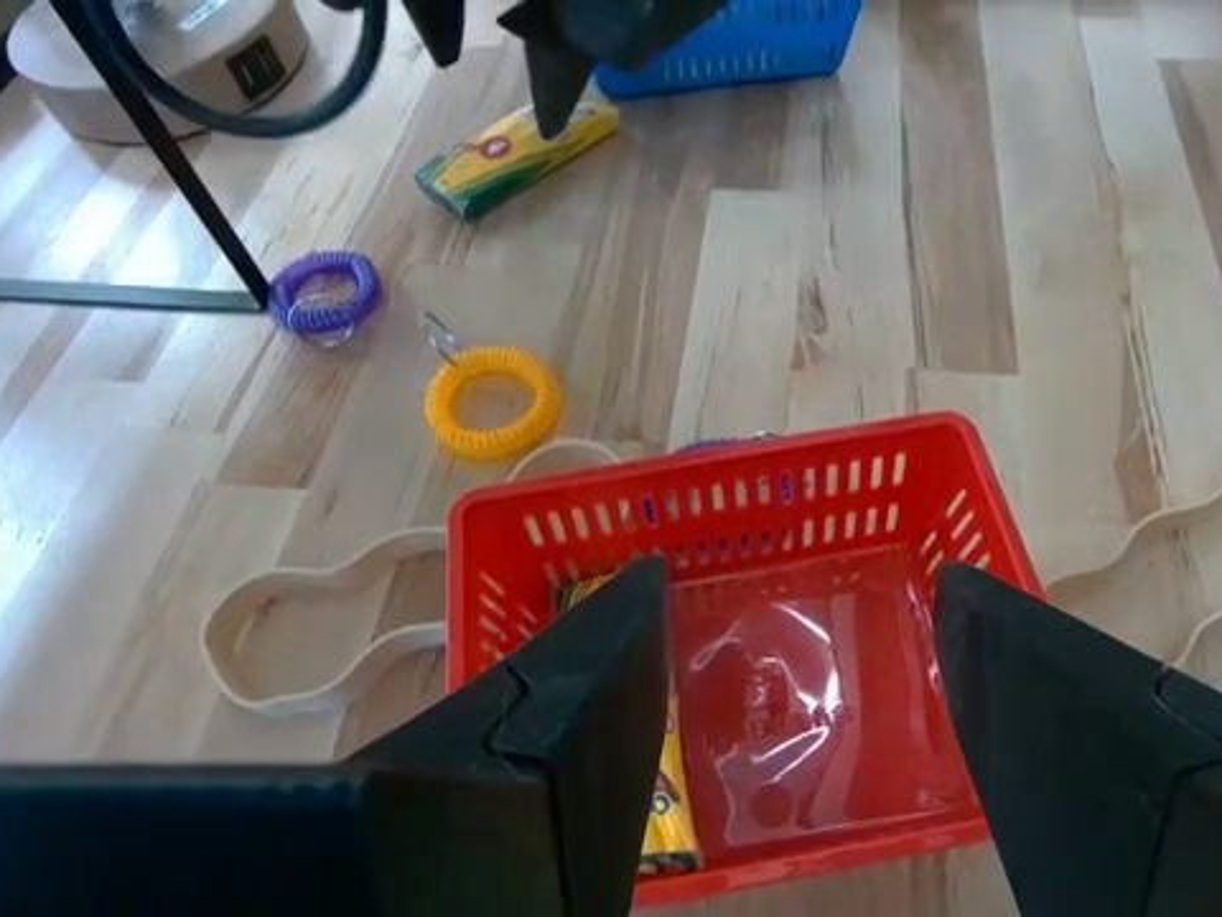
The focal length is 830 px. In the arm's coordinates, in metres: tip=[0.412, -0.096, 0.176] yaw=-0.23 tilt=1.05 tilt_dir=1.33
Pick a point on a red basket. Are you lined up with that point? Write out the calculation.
Red basket: at (747, 497)
Where the gripper would land if lowered vertically: (767, 839)
Error right in the picture ≈ -0.003 m
Error up in the picture ≈ 0.098 m
Picture right, in the arm's axes = (cos(yaw), sin(yaw)) = (cos(-0.23), sin(-0.23)) = (0.974, -0.228)
Picture up, in the arm's axes = (-sin(yaw), cos(yaw)) = (0.228, 0.974)
Move = error right × picture right + error up × picture up = -0.003 × (0.974, -0.228) + 0.098 × (0.228, 0.974) = (0.019, 0.096) m
Goal = tip + move = (0.412, -0.096) + (0.019, 0.096) = (0.431, 0.000) m
Length of the move = √(0.019² + 0.096²) = 0.098 m
Lined up (within 0.02 m)? 0.098 ≥ 0.02, so no
